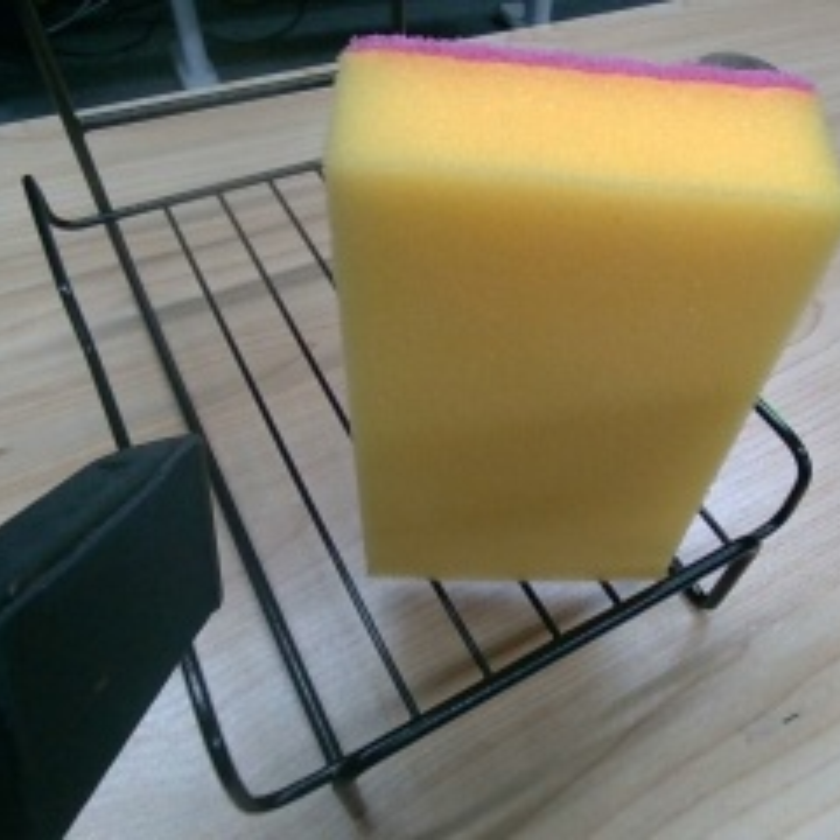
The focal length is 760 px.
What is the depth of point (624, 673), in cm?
20.2
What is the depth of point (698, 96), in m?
0.107
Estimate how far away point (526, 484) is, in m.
0.144
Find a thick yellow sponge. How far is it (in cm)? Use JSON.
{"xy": [593, 204], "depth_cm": 9.7}
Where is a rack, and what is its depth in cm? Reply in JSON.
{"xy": [201, 292], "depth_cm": 27.4}
